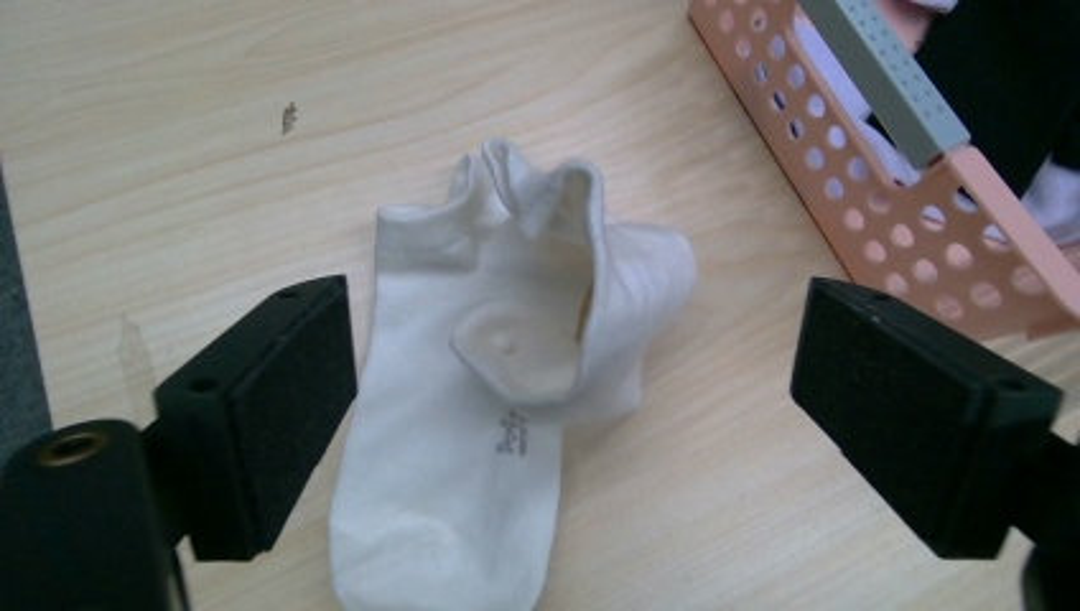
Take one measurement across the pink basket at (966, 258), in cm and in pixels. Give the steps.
True size ≈ 17.9 cm
Edges: (708, 47), (1056, 329)
Size in the image = sqrt((1056 - 708)^2 + (329 - 47)^2) = 448 px
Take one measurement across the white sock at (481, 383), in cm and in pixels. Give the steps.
True size ≈ 10.2 cm
Edges: (366, 364), (632, 408)
Size in the image = sqrt((632 - 366)^2 + (408 - 364)^2) = 270 px
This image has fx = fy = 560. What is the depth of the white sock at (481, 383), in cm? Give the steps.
Distance = focal length * true size / size in the image = 560 * 10.2 / 270 = 21.2 cm
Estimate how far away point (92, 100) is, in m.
0.23
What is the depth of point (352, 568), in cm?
18.5
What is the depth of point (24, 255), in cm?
21.1
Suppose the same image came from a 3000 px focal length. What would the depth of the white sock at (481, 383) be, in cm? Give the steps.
Distance = focal length * true size / size in the image = 3000 * 10.2 / 270 = 113.3 cm
